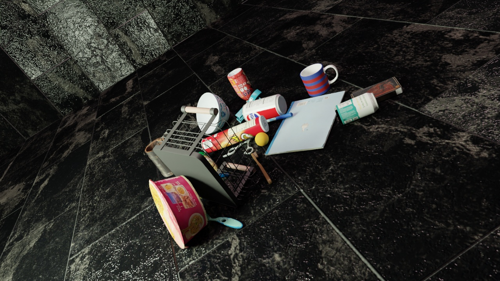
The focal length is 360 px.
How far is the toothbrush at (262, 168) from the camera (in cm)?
95.5
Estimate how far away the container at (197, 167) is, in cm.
88.9
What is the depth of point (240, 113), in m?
1.237
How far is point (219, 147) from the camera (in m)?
1.164
